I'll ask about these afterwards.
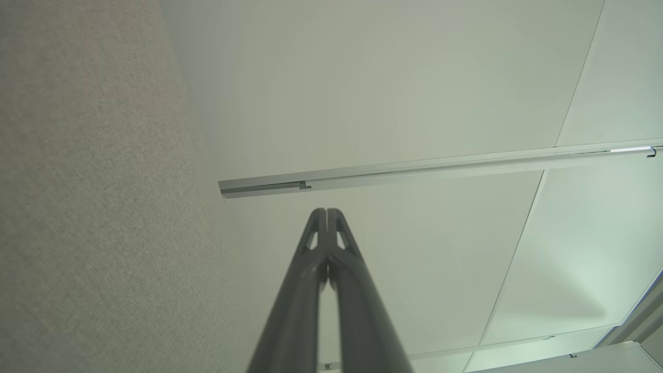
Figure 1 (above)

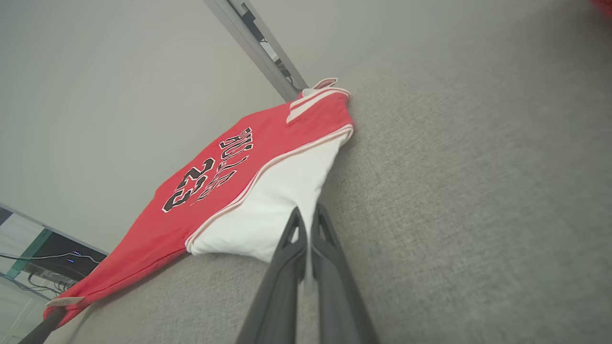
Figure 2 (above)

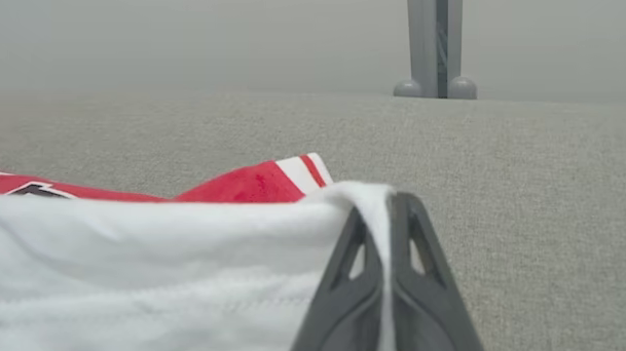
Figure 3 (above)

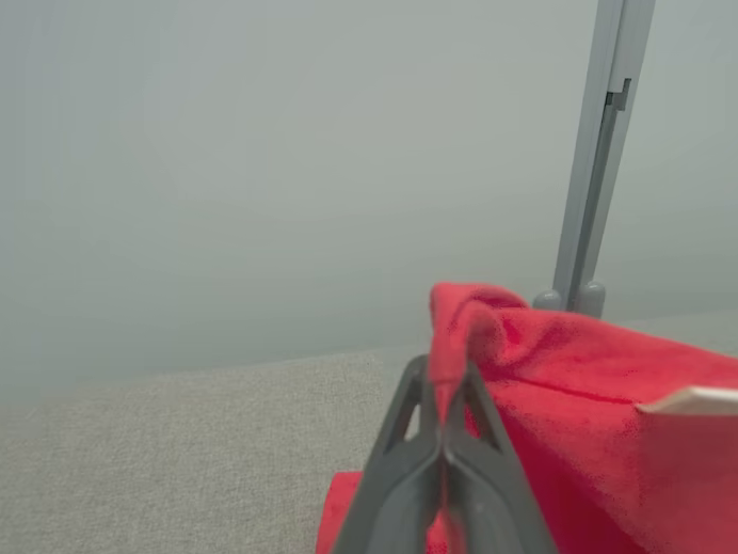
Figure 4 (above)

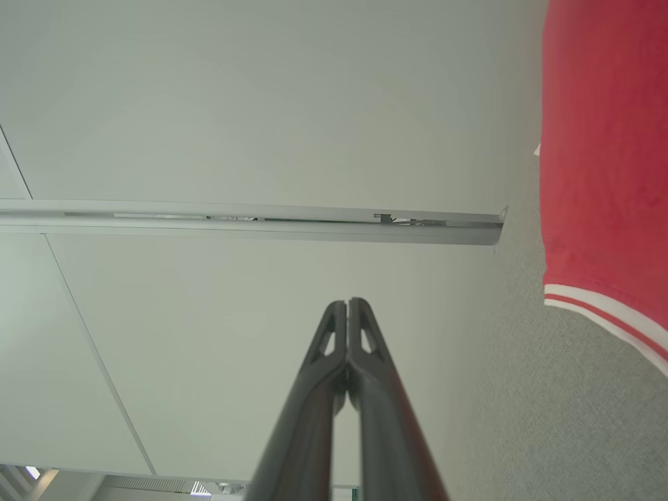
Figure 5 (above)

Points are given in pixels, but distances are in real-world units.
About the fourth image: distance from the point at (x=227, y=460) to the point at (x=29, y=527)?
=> About 92 mm
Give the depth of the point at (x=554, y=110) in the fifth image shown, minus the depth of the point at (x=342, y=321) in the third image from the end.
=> 106 mm
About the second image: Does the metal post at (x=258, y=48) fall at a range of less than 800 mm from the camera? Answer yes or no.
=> Yes
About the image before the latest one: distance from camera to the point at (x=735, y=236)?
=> About 677 mm
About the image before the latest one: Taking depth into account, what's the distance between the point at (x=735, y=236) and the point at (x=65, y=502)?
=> About 805 mm
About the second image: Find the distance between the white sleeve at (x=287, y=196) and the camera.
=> About 138 mm
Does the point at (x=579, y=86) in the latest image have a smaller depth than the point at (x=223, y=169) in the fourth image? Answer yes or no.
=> Yes
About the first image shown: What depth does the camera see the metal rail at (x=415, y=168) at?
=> About 763 mm
